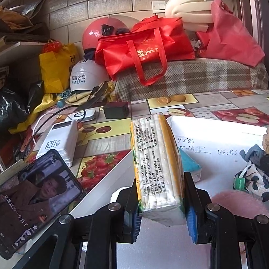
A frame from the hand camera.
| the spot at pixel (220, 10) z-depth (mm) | 484 |
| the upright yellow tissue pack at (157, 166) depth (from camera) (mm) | 91 |
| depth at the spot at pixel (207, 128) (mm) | 278 |
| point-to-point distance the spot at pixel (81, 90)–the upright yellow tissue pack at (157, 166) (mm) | 753 |
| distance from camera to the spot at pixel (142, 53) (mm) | 589 |
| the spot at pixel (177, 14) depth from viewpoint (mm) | 597 |
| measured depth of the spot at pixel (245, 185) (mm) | 130 |
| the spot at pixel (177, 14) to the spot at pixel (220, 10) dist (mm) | 202 |
